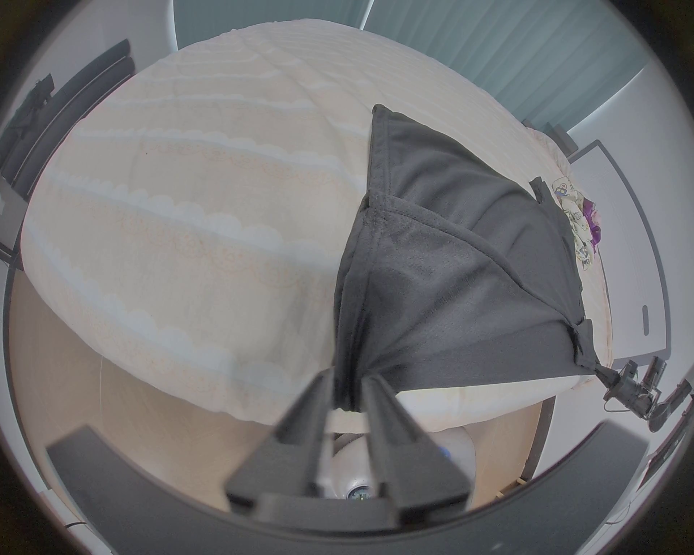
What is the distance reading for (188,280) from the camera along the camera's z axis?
0.303ft

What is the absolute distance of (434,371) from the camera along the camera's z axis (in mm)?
113

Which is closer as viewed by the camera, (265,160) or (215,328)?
(215,328)

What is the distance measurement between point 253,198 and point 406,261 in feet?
0.374

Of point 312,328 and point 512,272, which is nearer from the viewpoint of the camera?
point 312,328

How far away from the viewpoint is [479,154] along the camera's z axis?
240mm

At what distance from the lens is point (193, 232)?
10.0 cm

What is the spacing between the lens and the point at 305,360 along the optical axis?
0.101 meters

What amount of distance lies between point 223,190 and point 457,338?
198 mm

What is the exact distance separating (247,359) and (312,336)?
0.039 m

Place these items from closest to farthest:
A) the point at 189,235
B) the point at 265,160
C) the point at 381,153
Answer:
the point at 189,235 < the point at 265,160 < the point at 381,153

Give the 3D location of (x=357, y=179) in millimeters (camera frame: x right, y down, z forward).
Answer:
(9, -81, 144)

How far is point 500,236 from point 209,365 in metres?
0.279

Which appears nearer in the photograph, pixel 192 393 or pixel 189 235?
pixel 192 393

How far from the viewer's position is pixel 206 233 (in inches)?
4.05

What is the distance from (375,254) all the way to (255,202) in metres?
0.090

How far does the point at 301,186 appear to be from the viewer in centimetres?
12.9

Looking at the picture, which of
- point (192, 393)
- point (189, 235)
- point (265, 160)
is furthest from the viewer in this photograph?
point (265, 160)

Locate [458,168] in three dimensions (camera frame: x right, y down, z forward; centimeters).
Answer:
(13.1, -12.7, 18.0)

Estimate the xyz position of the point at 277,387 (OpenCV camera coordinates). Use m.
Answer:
(-0.039, 0.062, 0.093)

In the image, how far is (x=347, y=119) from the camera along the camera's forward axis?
16.5 cm

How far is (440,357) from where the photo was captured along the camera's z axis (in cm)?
11.6

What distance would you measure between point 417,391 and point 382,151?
195 millimetres
